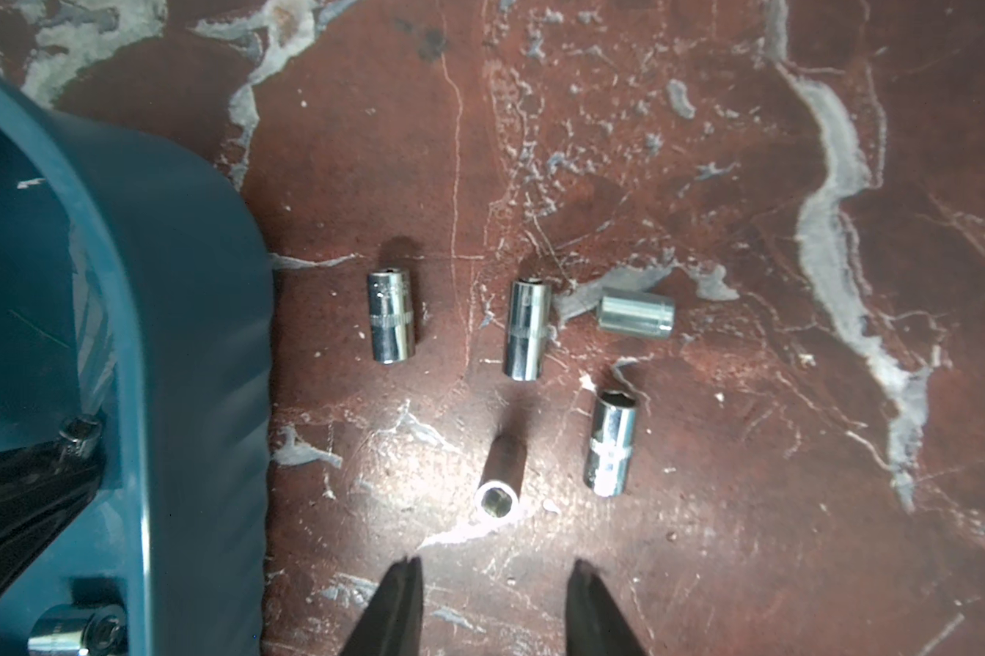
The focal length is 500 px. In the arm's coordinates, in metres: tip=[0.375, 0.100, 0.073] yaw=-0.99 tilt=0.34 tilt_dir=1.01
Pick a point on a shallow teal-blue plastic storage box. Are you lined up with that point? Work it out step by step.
Shallow teal-blue plastic storage box: at (37, 259)
Going straight down, the gripper lands at: (513, 479)
Error right in the image: about -0.165 m
Error up in the image: about 0.052 m
Image right, in the arm's axes = (cos(yaw), sin(yaw)) = (cos(-0.99), sin(-0.99)) = (0.549, -0.836)
Image up, in the arm's axes = (-sin(yaw), cos(yaw)) = (0.836, 0.549)
Move = error right * image right + error up * image up = -0.165 * (0.549, -0.836) + 0.052 * (0.836, 0.549) = (-0.047, 0.166) m
New position = tip + move = (0.375, 0.100) + (-0.047, 0.166) = (0.328, 0.266) m
Distance to move = sqrt((-0.047)^2 + 0.166^2) = 0.173 m
Lined up (within 0.02 m)? 0.173 >= 0.02, so no
